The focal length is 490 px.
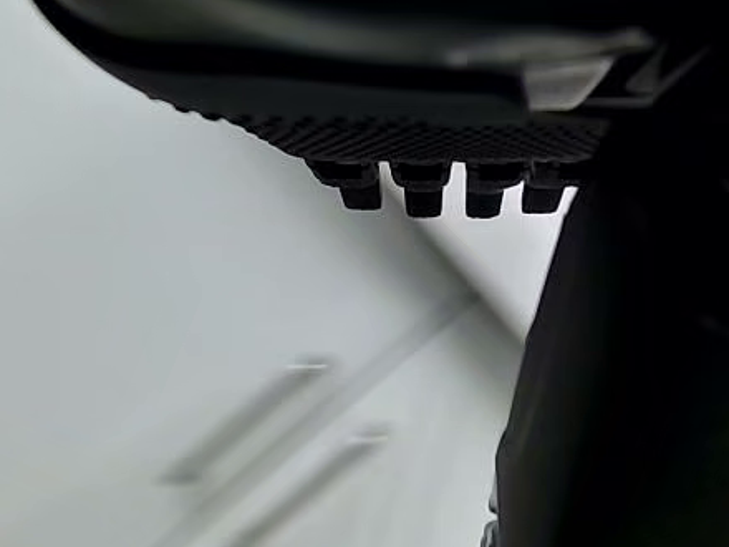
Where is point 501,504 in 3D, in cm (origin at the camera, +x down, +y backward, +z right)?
(3.3, -6.7, 1.9)

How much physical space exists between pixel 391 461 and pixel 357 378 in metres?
0.06

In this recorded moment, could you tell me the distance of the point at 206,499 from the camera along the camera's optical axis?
1.117 feet

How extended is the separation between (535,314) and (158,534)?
1.206ft

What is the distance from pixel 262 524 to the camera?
12.97 inches

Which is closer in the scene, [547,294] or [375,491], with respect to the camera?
[547,294]

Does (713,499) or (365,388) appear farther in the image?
(365,388)

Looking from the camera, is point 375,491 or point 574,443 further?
point 375,491

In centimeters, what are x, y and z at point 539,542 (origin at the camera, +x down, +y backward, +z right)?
(3.3, -5.7, 2.2)

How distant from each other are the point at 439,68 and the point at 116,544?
0.40 m

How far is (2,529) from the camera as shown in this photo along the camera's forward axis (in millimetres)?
374

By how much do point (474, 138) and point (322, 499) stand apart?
0.31 metres

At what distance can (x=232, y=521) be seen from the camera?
33.5cm

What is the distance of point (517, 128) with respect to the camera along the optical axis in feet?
0.20

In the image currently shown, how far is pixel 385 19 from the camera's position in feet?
0.16

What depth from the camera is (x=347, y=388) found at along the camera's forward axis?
32.4cm

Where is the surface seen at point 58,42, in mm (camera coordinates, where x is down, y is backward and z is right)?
(-158, -380, -206)

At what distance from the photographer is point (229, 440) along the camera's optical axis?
339 mm

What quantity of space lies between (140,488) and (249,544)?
0.276 feet

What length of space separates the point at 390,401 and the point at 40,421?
24.3 cm

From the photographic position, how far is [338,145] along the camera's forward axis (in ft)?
0.26
